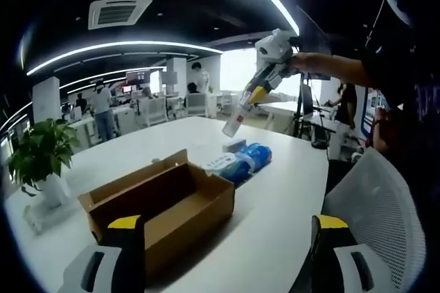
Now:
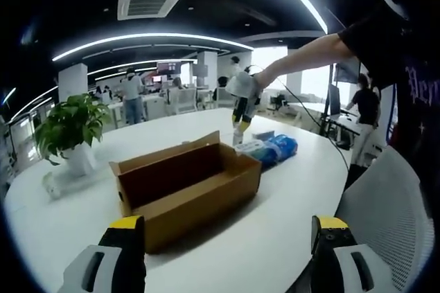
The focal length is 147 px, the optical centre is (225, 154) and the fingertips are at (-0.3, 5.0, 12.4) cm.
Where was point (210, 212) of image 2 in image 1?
[187, 243]
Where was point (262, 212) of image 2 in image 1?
[242, 232]
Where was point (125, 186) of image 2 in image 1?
[97, 223]
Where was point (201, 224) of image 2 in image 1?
[181, 254]
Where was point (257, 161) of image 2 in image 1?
[228, 181]
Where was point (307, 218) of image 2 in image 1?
[290, 231]
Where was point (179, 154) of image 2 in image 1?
[149, 179]
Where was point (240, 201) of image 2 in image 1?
[216, 225]
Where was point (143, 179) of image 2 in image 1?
[115, 212]
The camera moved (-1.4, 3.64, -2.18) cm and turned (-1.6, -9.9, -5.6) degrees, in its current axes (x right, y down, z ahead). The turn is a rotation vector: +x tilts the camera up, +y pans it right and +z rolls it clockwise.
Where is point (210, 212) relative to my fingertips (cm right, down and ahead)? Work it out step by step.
In image 1: (187, 243)
Lens distortion: too large to triangulate
Depth ≈ 25.9 cm
Right of the camera ≈ -2.9 cm
Down from the camera ≈ 10.9 cm
Offset = (right, down, depth) − fingertips = (-2.9, 10.9, 25.9) − (-0.3, 5.0, 12.4) = (-2.6, 5.9, 13.5) cm
Between the fingers? no
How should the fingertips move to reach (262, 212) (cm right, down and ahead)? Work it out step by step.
In image 1: (242, 232)
Lens distortion: too large to triangulate
Depth ≈ 30.4 cm
Right of the camera ≈ 8.4 cm
Down from the camera ≈ 12.9 cm
Offset = (right, down, depth) − fingertips = (8.4, 12.9, 30.4) − (-0.3, 5.0, 12.4) = (8.7, 7.9, 18.0) cm
Between the fingers? no
